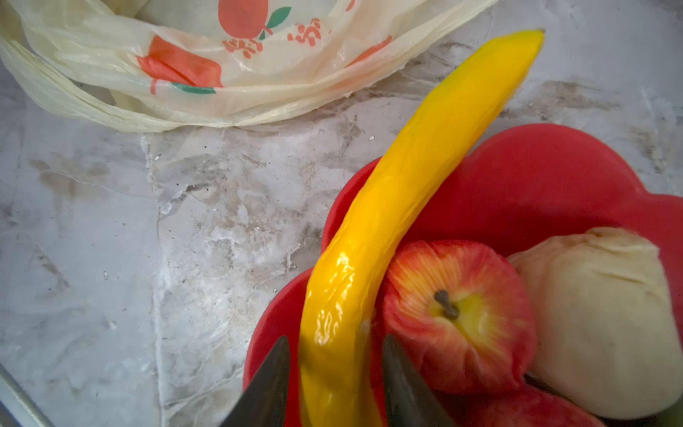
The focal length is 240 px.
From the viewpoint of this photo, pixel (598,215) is 12.9 cm away.
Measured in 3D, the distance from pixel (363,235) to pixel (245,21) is 19.2 cm.
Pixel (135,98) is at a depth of 14.9 cm.
